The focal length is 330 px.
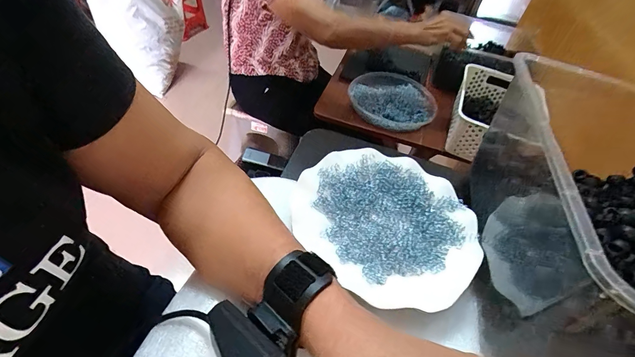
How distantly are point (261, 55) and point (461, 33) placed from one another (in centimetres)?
56.3

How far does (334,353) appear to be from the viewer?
173 mm

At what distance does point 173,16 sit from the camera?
1.707m

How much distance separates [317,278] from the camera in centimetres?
20.4

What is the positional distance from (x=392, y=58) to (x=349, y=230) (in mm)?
908

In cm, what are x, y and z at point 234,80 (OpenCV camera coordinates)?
(-28.5, -33.5, 111.9)

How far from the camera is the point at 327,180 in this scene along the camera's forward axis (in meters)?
0.352

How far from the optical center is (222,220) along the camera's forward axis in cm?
25.8

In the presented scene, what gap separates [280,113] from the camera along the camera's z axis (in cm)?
111.0

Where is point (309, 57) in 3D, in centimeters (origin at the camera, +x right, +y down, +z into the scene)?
(-2.7, -42.2, 113.7)

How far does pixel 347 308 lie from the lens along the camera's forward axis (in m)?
0.193

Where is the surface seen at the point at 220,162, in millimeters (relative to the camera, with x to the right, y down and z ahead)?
(-90, -15, 303)

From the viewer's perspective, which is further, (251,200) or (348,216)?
(348,216)

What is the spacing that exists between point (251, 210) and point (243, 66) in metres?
0.867

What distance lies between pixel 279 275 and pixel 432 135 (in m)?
0.728

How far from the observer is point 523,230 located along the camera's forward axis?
308mm

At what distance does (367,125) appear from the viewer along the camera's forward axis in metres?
0.859

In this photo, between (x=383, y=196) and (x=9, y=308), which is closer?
(x=9, y=308)

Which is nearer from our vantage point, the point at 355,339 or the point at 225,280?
the point at 355,339

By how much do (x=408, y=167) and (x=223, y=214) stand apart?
0.724 ft

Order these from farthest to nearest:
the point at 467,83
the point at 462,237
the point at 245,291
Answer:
the point at 467,83 → the point at 462,237 → the point at 245,291

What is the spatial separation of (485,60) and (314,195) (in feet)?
3.354

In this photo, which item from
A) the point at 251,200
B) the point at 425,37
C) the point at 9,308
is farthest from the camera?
the point at 425,37
